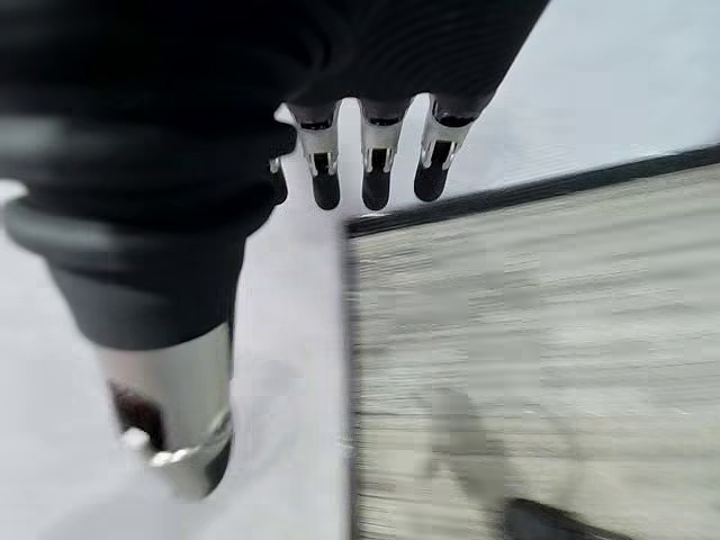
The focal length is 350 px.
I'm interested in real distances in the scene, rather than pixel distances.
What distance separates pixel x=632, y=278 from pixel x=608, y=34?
I'd say 34.3 centimeters.
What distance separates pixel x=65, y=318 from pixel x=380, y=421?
I'd say 52.8 centimeters.
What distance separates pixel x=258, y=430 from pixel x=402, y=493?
I'd say 34.0 centimeters.
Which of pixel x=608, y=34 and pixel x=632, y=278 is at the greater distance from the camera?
Pixel x=632, y=278 is further away.
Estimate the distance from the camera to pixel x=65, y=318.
It's 23.7 centimeters away.
